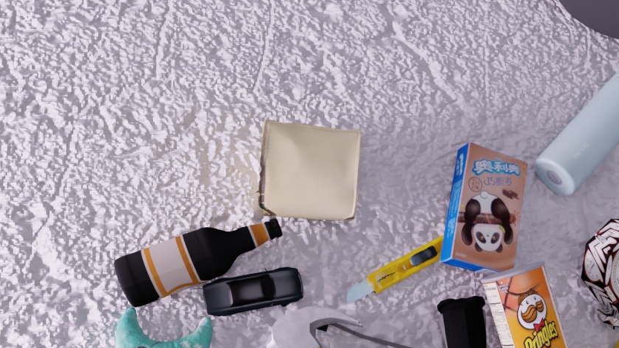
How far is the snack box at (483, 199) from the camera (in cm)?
84.0
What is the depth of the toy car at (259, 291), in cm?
78.5
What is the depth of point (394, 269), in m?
0.824
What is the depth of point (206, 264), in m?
0.743
